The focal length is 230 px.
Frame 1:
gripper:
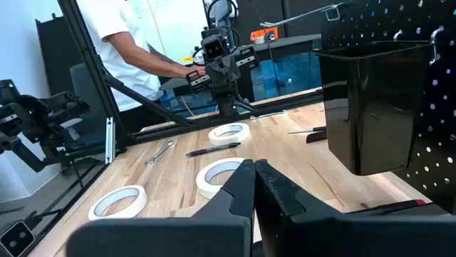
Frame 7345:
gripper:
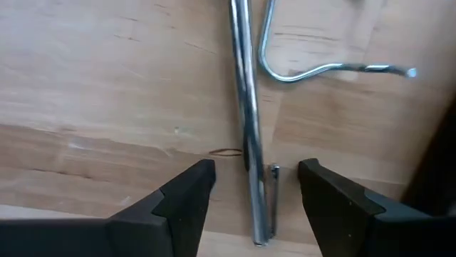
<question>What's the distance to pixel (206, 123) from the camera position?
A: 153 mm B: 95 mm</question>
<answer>B</answer>
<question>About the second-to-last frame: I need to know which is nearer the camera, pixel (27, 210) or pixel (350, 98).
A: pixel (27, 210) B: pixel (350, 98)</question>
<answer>B</answer>
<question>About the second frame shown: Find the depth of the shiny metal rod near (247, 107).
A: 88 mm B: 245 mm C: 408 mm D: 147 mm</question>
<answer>A</answer>
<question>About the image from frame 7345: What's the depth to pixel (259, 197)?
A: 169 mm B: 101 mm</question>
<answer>B</answer>
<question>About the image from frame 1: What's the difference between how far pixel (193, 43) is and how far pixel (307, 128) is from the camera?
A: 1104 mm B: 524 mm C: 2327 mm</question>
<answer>C</answer>
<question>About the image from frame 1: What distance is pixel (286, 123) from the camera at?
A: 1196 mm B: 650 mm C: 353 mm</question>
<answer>B</answer>
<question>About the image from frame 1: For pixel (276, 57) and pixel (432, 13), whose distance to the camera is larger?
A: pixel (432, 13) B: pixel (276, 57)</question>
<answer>B</answer>
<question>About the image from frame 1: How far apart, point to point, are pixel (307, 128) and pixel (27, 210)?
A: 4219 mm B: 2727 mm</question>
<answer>B</answer>
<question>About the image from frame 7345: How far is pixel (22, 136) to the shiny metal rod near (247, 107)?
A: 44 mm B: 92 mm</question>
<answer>B</answer>
